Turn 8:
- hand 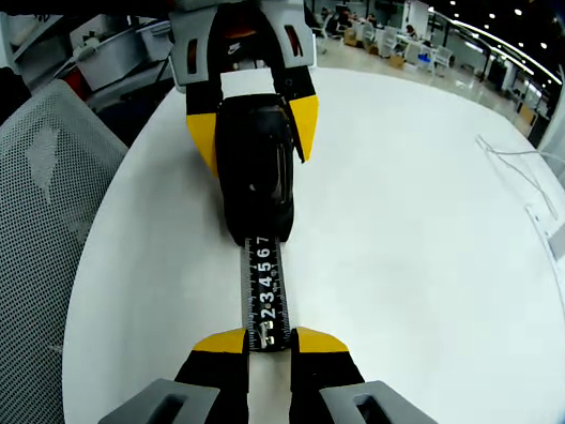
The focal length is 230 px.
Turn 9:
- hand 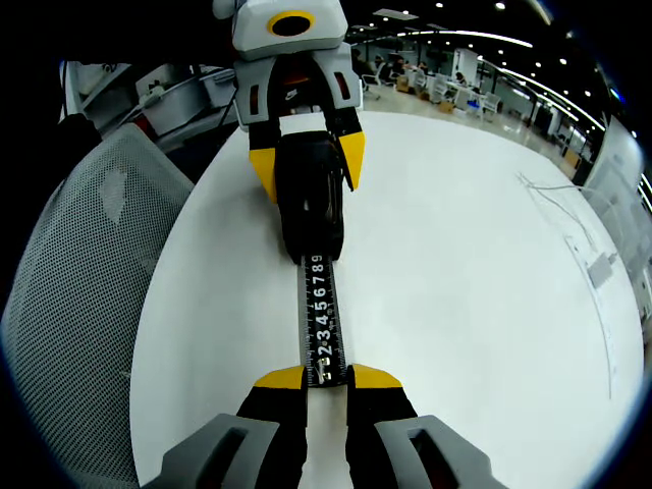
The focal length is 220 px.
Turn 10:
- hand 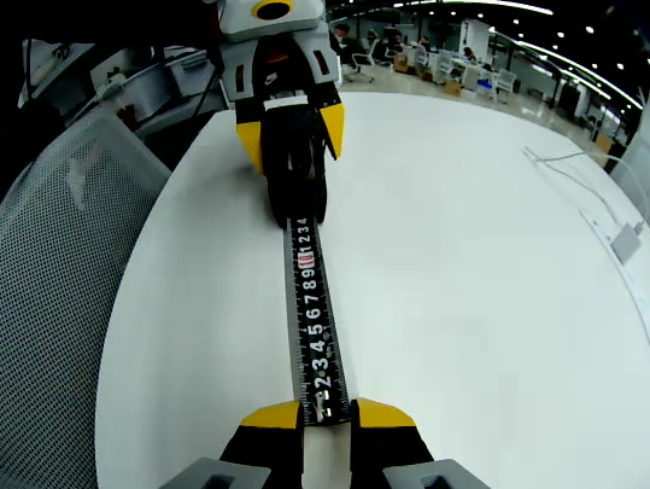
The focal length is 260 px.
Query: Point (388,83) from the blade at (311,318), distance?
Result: 365.3 centimeters.
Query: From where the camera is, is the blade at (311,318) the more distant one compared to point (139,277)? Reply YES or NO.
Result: NO.
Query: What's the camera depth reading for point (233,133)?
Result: 37.2 centimeters.
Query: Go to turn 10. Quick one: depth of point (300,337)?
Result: 13.1 centimeters.
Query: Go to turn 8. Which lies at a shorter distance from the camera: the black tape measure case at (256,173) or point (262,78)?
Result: The black tape measure case at (256,173).
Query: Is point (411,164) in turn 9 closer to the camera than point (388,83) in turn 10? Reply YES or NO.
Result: YES.
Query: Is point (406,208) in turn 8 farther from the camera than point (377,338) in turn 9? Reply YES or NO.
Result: YES.
